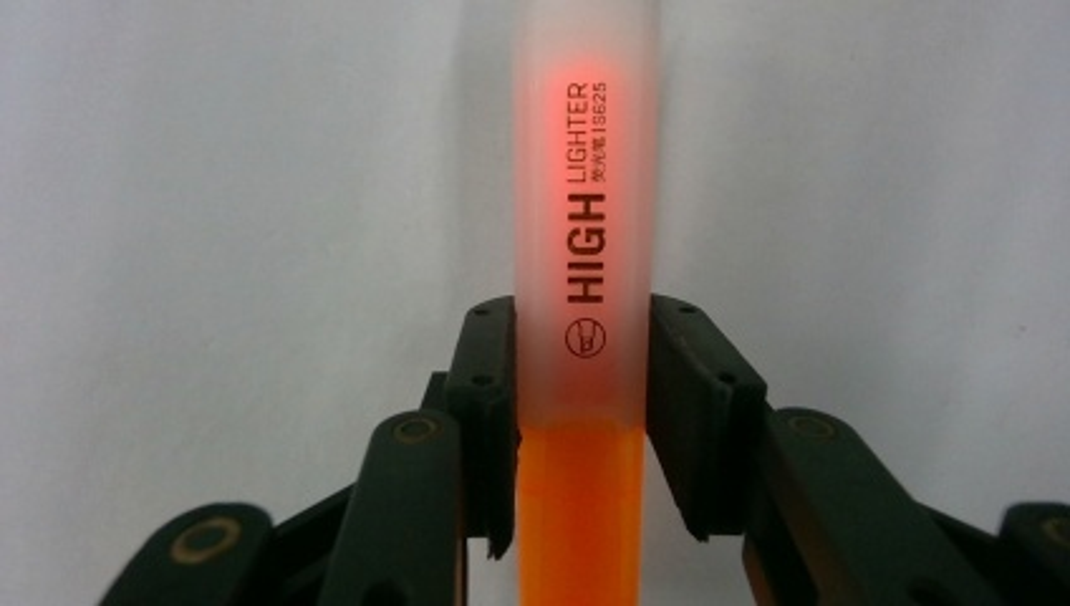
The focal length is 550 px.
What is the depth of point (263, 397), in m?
0.124
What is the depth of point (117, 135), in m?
0.120
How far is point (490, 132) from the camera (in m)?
0.118
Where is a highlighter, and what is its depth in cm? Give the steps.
Pixel: (584, 69)
Edges: (516, 302), (647, 302)
Size in pixels = 647 − 516 = 131 px
Physical size ≈ 1.9 cm
Distance = focal length × physical size / size in pixels = 550 × 1.9 / 131 = 8.0 cm
